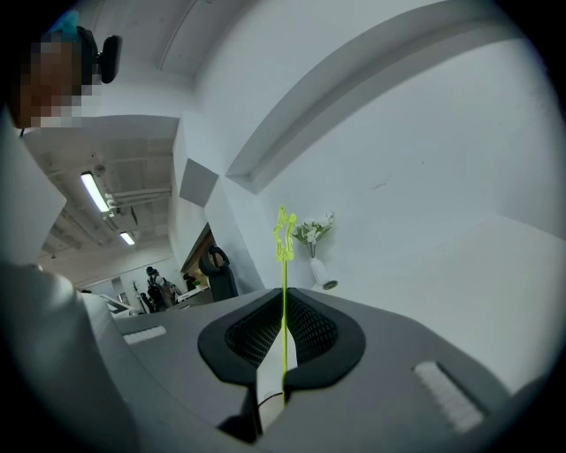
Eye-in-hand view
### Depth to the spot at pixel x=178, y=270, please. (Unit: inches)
180.3

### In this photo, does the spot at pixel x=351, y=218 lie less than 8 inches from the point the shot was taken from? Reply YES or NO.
NO

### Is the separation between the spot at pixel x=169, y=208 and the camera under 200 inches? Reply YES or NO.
YES

